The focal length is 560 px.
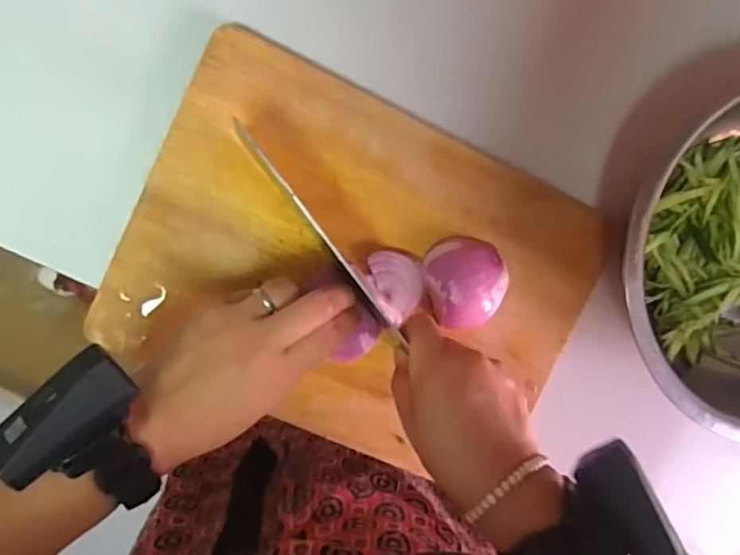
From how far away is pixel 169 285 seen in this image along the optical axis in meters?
0.416

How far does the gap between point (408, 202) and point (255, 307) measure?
0.154 meters

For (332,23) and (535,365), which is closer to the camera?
(535,365)

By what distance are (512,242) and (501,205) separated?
30 mm

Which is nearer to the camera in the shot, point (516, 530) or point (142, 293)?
point (516, 530)

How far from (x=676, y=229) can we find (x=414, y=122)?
231 mm

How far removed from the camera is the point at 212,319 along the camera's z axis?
1.123 ft

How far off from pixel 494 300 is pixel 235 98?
9.50 inches

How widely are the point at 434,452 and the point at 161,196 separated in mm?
260

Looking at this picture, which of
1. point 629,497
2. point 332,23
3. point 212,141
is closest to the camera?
point 629,497

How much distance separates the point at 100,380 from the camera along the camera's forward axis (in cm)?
27.8

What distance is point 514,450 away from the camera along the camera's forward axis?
13.09 inches

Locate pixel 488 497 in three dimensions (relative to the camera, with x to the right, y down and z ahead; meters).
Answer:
(0.067, 0.125, 0.318)

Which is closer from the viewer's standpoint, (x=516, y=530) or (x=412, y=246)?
(x=516, y=530)

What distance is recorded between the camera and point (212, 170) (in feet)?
1.345

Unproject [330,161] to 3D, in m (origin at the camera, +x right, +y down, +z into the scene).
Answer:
(-0.029, -0.086, 0.420)

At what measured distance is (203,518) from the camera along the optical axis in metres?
0.449

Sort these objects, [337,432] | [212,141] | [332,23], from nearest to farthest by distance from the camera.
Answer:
[212,141] → [337,432] → [332,23]

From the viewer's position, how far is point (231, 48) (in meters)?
0.398

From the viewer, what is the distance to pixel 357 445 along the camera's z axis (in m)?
0.446

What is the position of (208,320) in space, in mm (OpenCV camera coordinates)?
(-99, 26, 343)

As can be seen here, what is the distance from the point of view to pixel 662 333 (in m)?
0.477

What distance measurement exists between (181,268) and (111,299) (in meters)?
0.053
